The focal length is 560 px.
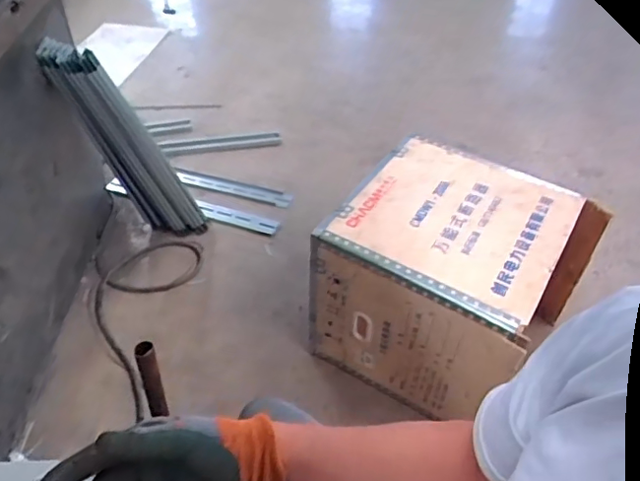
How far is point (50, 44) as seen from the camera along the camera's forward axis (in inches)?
63.51

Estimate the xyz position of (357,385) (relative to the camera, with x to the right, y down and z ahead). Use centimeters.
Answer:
(10.7, 40.9, 157.1)

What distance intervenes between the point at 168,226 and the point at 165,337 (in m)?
0.511

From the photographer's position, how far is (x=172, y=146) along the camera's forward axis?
7.869 ft

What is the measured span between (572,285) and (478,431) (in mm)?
1235

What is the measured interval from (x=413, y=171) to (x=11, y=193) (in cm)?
100.4

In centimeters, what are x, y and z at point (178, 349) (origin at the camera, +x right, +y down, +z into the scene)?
(-40.8, 31.5, 161.4)

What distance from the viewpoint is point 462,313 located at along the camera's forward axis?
1144 mm

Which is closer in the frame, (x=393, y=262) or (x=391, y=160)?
(x=393, y=262)

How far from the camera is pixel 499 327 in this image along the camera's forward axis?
1.110 m

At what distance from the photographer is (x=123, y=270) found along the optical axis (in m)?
1.815

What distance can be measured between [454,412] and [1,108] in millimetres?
1287

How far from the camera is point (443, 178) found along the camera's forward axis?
1.470 meters

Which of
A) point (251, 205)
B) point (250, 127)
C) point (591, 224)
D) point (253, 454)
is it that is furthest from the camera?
point (250, 127)

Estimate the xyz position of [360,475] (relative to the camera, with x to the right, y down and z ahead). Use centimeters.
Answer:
(3.8, 21.6, 51.4)

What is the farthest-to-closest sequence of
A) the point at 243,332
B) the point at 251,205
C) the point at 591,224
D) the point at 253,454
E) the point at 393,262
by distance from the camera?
the point at 251,205 → the point at 243,332 → the point at 591,224 → the point at 393,262 → the point at 253,454

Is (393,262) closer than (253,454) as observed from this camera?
No

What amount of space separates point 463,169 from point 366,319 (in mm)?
497

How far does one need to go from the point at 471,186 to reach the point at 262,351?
74.0 centimetres

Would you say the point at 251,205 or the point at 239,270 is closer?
the point at 239,270

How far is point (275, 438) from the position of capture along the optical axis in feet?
1.667

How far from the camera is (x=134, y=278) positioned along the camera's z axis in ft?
5.908

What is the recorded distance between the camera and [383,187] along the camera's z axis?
142.8 centimetres
